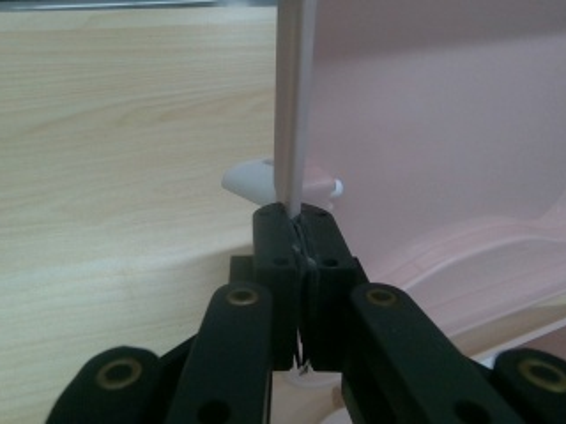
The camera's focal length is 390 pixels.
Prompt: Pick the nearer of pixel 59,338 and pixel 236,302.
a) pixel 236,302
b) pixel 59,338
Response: a

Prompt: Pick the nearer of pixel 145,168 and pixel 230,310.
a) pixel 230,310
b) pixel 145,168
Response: a

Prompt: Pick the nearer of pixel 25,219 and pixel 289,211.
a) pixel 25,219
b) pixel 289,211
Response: b

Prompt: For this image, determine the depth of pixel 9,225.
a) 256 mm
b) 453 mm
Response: a

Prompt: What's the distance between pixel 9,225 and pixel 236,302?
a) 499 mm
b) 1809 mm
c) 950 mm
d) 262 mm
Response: d

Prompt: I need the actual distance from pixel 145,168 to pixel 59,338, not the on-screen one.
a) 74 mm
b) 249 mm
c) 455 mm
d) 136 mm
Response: d

